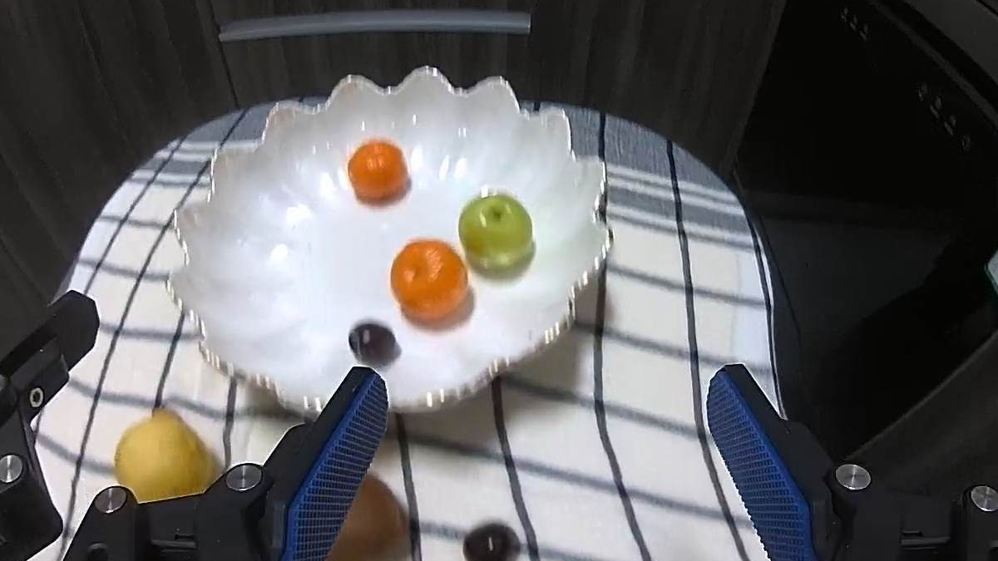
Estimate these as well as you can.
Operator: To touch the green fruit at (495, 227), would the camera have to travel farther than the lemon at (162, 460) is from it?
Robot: Yes
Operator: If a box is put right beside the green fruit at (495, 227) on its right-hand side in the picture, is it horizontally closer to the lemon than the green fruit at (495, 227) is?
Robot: No
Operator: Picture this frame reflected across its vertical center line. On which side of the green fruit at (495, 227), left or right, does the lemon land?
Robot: Right
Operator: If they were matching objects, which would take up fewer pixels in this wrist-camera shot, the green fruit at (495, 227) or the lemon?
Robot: The green fruit
